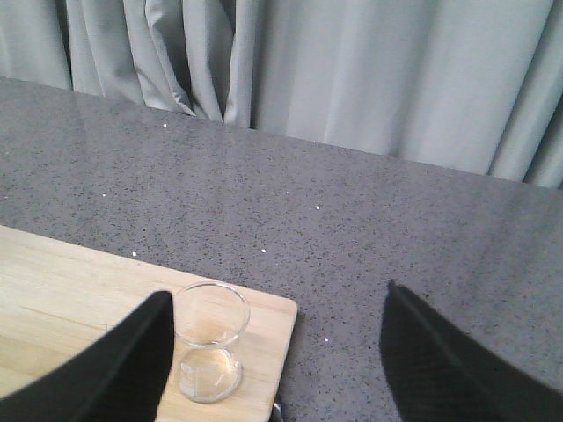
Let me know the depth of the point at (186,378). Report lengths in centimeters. 28.3cm
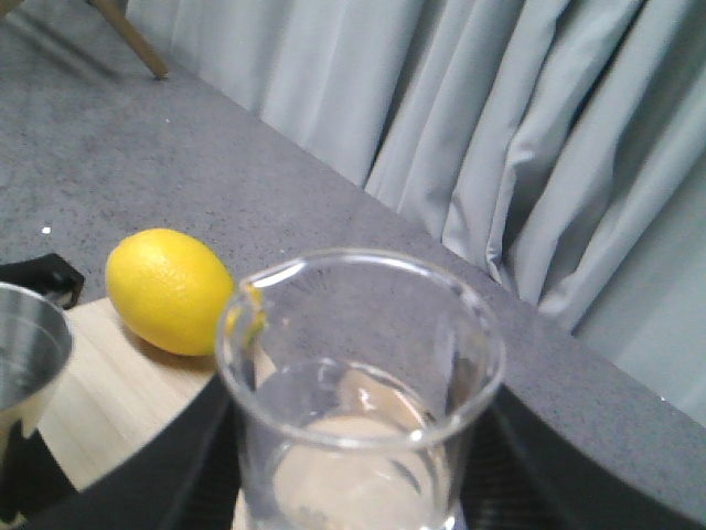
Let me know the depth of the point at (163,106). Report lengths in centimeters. 66.4cm
